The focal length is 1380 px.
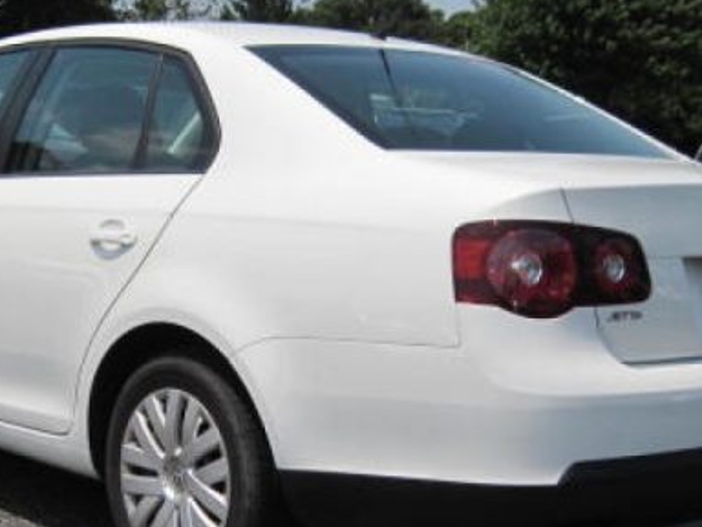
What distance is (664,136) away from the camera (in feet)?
148

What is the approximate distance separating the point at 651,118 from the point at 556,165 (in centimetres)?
3651

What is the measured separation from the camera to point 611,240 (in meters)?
3.30

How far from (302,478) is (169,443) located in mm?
513

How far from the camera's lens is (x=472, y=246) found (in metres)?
3.20

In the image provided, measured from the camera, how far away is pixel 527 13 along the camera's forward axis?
34.9 metres

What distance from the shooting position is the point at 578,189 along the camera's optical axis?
3303 mm

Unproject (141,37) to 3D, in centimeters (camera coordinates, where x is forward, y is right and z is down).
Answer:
(428, -64, -69)

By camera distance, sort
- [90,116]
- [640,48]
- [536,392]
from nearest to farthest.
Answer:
[536,392] < [90,116] < [640,48]

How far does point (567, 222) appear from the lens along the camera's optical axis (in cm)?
325

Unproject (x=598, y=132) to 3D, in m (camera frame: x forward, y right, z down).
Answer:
(4.23, 0.74, -0.39)

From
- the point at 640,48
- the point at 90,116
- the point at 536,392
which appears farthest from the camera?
the point at 640,48

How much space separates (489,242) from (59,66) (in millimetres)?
1881

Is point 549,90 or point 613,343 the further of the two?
point 549,90

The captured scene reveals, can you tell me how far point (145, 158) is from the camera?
13.2ft

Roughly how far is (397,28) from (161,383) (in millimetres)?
1827

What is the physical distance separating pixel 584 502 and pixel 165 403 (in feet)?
3.99

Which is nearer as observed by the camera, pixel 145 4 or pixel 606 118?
pixel 606 118

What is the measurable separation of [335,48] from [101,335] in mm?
1118

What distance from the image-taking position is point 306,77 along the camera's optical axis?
3887mm

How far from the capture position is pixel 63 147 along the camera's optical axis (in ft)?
14.2

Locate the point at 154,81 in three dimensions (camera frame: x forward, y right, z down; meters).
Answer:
(4.14, -0.59, -0.54)

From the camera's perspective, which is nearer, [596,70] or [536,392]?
[536,392]
